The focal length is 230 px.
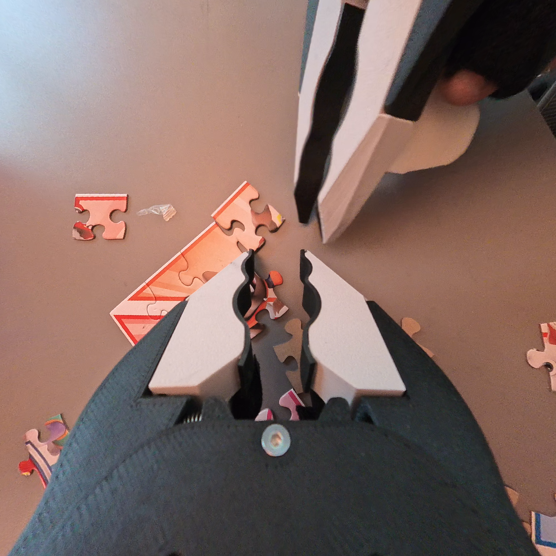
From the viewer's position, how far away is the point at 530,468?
0.134 metres

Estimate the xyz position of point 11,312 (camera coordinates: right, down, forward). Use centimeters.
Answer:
(-19.4, 2.5, 17.0)

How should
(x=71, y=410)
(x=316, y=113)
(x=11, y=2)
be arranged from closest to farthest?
(x=316, y=113), (x=71, y=410), (x=11, y=2)

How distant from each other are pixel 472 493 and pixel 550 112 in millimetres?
222

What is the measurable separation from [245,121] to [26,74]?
180mm

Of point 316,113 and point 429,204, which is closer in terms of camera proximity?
point 316,113

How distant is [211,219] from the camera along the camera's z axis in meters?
0.161

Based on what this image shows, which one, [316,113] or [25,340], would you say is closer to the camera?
[316,113]

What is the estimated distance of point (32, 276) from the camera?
17.0 centimetres

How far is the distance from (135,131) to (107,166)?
3.3cm

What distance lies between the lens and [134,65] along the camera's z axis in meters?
0.174

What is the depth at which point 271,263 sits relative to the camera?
15.6cm

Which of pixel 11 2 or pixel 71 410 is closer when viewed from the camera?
pixel 71 410

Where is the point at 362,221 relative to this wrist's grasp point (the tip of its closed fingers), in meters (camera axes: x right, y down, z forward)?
(0.055, -0.021, 0.001)

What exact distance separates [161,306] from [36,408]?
0.377 feet

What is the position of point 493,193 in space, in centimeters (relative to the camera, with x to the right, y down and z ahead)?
(13.4, -5.3, 14.5)

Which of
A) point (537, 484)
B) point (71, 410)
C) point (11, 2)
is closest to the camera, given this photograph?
point (537, 484)

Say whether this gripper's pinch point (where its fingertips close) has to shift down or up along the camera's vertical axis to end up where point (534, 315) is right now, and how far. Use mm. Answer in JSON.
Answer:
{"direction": "down", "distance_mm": 38}

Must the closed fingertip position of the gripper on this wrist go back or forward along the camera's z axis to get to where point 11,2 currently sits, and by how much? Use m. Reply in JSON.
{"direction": "forward", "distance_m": 0.035}

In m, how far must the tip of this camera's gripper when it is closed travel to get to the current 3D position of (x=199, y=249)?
0.056

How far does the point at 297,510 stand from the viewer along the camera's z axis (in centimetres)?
4.0

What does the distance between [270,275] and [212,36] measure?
0.180 m

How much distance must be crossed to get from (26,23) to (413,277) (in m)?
0.350

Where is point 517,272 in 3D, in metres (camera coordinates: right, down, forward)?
(0.145, -0.003, 0.141)

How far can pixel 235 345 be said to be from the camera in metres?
0.075

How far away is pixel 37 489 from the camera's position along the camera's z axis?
0.161 m

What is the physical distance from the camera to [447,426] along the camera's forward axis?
0.055m
